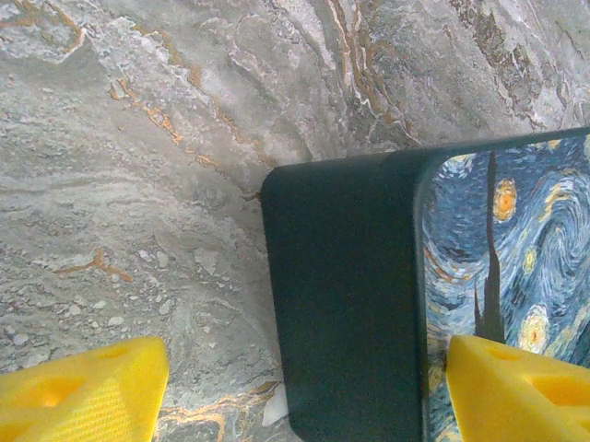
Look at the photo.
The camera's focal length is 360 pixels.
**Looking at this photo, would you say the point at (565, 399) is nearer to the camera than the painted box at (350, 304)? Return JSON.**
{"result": true}

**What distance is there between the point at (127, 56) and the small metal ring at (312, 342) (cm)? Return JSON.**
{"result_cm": null}

